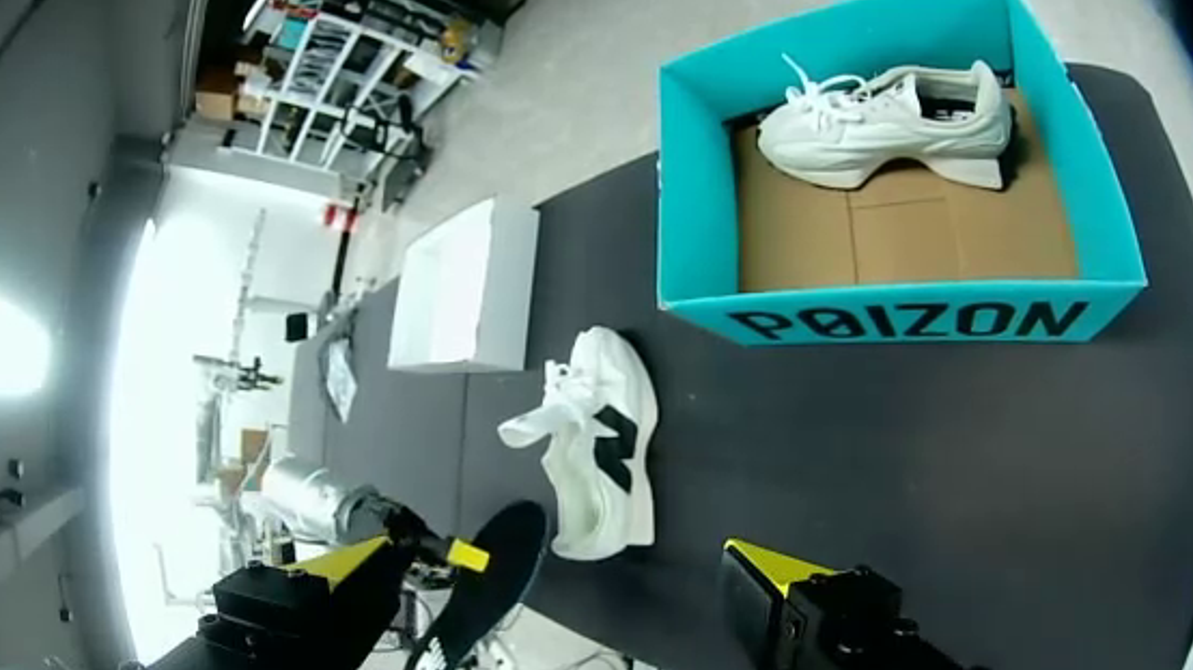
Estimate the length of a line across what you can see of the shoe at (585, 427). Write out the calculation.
True size ≈ 25.1 cm
Endpoints: (555, 363), (641, 546)
Size in pixels = √((641 - 555)² + (546 - 363)²) = 202 px
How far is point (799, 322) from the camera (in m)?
0.34
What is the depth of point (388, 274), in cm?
355.4
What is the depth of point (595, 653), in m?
1.54
